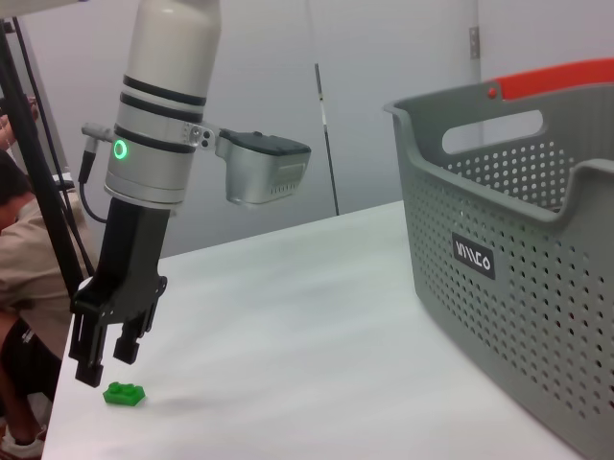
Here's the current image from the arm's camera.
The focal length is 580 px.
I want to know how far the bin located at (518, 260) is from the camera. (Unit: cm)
Roughly 36.6 cm.

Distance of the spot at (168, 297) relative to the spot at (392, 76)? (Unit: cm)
Roughly 49.1 cm.

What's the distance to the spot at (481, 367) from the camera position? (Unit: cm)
Roughly 46.5 cm.

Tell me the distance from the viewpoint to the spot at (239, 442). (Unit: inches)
Roughly 17.0 in.

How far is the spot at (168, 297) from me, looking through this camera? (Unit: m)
Roughly 0.690 m.

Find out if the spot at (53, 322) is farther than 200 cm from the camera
No.

